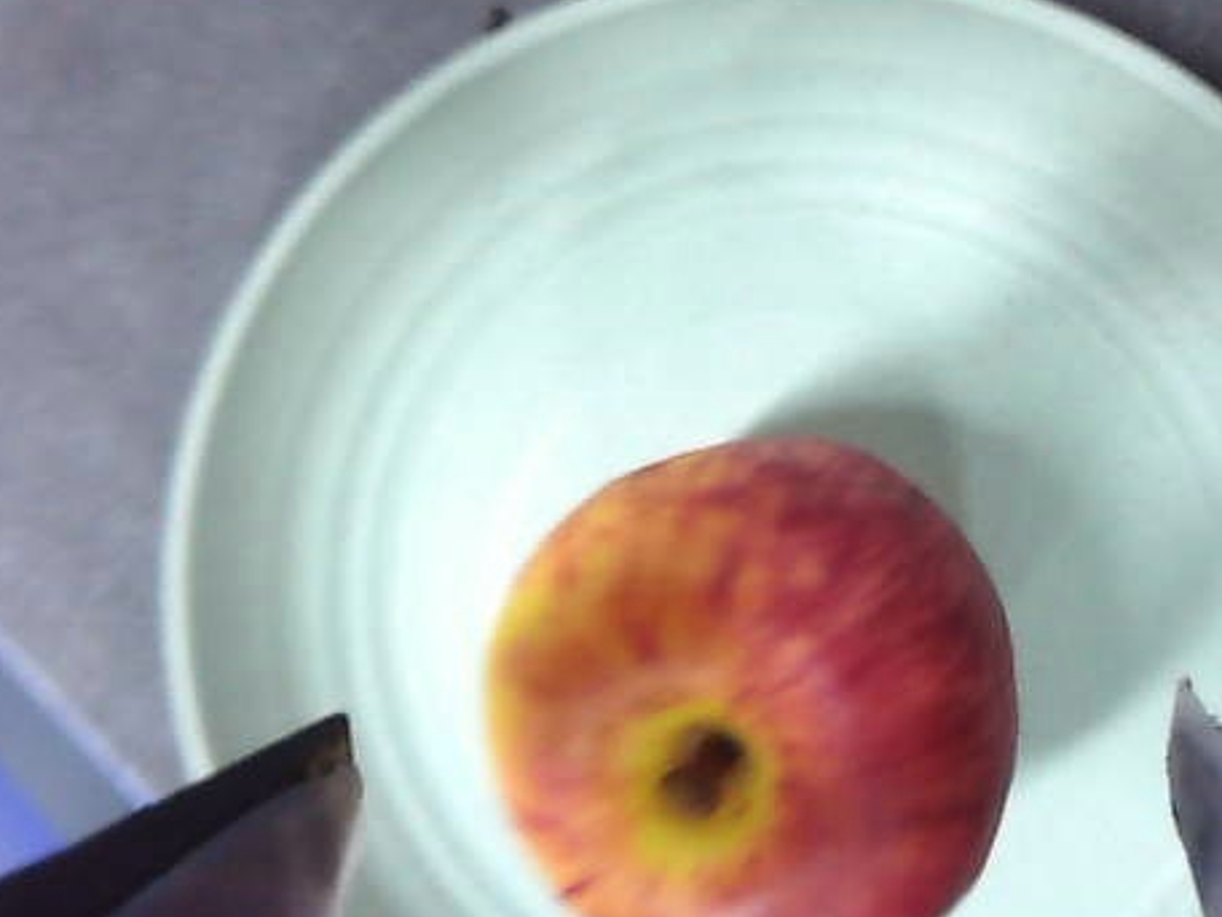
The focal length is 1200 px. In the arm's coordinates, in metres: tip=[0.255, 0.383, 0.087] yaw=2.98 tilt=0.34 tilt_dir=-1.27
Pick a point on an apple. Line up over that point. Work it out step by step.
Apple: at (746, 746)
Where the gripper would land: (773, 749)
Offset right in the picture ≈ -0.004 m
Offset up in the picture ≈ -0.001 m
Picture right, in the arm's axes = (cos(yaw), sin(yaw)) = (cos(2.98), sin(2.98)) = (-0.987, 0.161)
Picture up, in the arm's axes = (-sin(yaw), cos(yaw)) = (-0.161, -0.987)
Move = offset right × picture right + offset up × picture up = -0.004 × (-0.987, 0.161) + (-0.001) × (-0.161, -0.987) = (0.004, 0.000) m
Target = tip + move = (0.255, 0.383) + (0.004, 0.000) = (0.259, 0.383) m
Length of the move = √(0.004² + 0.000²) = 0.004 m
Lined up already (within 0.02 m)? 0.004 < 0.02, so yes
